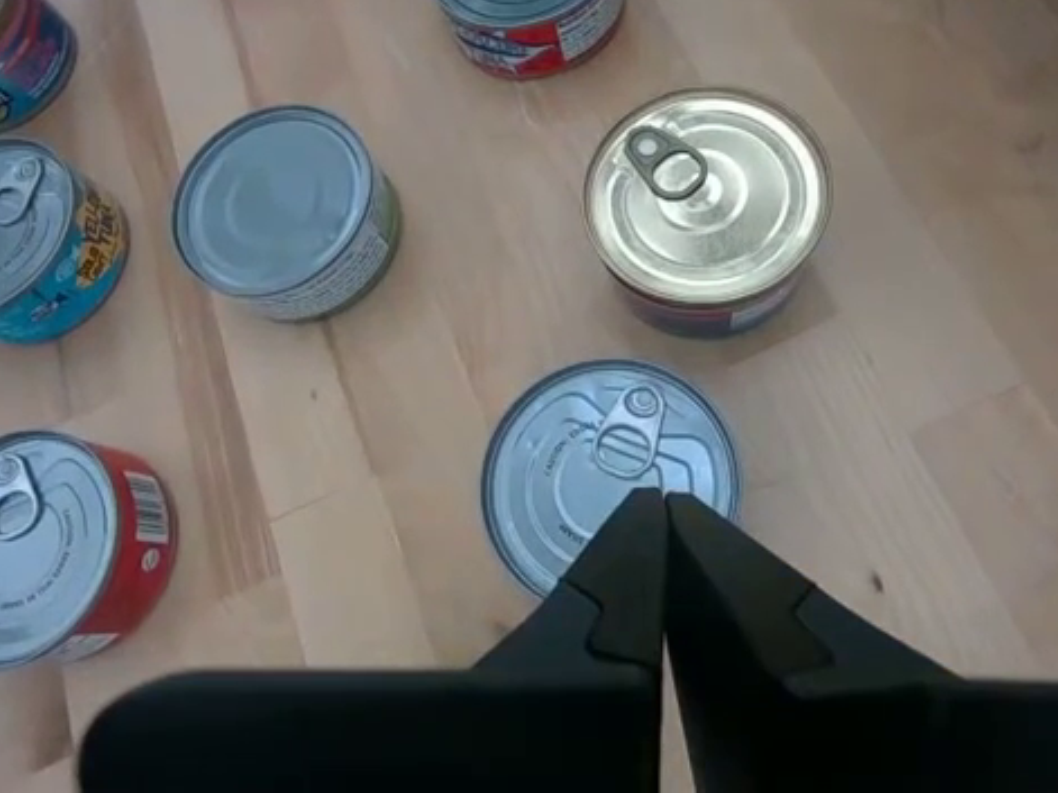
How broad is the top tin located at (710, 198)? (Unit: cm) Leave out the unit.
8.4
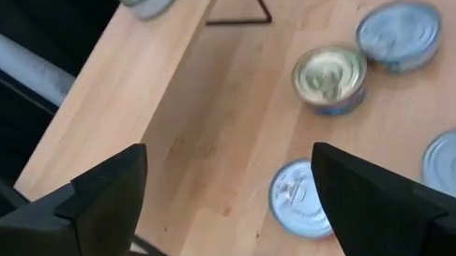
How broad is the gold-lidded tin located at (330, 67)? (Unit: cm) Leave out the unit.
8.2
